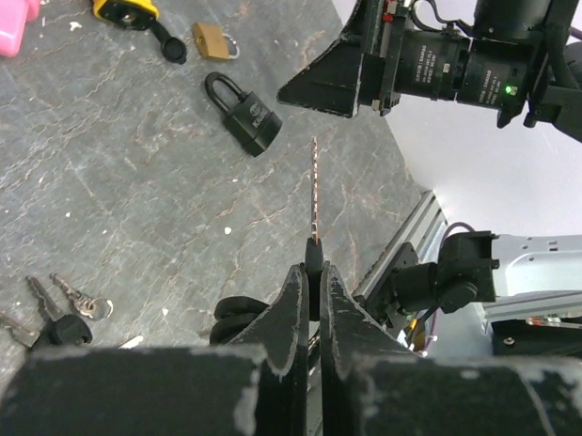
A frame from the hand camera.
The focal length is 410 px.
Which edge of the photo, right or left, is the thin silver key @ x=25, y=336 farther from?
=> right
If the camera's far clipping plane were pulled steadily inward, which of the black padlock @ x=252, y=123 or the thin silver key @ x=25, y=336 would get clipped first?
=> the black padlock
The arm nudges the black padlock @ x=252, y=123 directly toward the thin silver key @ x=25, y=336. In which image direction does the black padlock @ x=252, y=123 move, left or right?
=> left
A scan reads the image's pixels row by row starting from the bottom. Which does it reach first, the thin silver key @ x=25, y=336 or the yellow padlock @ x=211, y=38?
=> the thin silver key
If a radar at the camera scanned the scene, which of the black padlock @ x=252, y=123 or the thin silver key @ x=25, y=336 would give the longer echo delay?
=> the black padlock
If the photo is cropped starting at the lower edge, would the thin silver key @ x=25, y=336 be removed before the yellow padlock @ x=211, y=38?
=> yes
